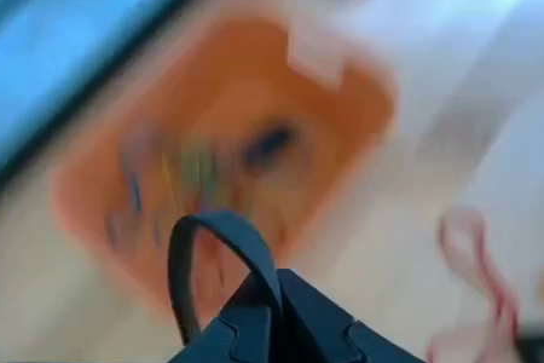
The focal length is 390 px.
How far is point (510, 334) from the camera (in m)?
0.263
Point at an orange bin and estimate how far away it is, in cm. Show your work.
Location: (226, 88)
Edges: (111, 268), (294, 70)
Apparent span = √((294 - 111)² + (268 - 70)²) = 270 px
Real span ≈ 20.6 cm
Depth = focal length × real span / apparent span = 390 × 20.6 / 270 = 29.8 cm
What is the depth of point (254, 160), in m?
0.310
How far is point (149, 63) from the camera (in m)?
0.351
